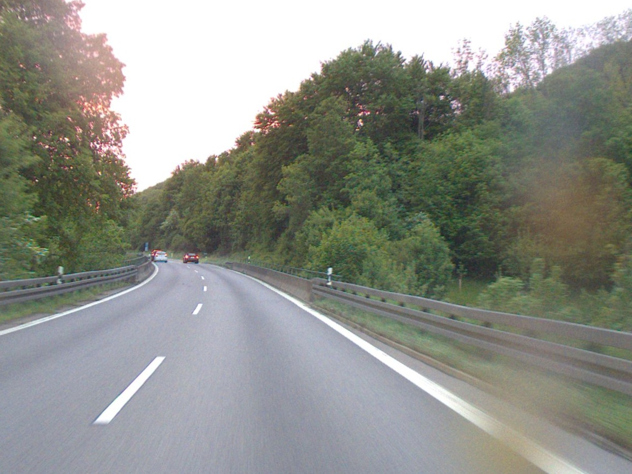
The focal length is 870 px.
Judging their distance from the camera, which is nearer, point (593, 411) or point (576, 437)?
point (576, 437)

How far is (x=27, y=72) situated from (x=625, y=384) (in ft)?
150

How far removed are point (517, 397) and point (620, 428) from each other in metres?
2.54

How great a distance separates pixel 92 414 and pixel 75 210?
49.6m

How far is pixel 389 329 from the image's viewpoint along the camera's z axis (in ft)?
60.7

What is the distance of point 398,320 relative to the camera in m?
19.9

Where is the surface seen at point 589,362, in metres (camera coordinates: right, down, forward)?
(2.88, 1.27, 9.31)

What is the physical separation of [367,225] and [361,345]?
59594mm

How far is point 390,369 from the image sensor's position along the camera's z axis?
13248 mm

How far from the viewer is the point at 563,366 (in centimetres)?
982

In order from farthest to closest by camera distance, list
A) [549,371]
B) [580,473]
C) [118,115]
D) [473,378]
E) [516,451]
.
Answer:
[118,115] → [473,378] → [549,371] → [516,451] → [580,473]

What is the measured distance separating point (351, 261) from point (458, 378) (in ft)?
178

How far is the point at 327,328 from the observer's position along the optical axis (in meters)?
21.6

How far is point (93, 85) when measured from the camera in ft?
185

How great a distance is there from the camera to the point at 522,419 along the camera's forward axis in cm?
906

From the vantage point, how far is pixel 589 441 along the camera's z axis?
8110 millimetres

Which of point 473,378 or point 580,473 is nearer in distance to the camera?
point 580,473

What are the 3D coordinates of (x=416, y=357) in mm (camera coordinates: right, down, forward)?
(1741, 2009, 15259)

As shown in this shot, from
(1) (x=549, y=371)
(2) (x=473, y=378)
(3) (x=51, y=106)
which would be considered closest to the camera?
(1) (x=549, y=371)

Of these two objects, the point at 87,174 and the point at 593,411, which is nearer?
the point at 593,411

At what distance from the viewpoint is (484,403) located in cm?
1019

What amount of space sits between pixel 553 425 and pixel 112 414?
4.48 metres

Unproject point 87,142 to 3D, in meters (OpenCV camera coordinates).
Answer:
(-14.69, -5.81, 55.89)
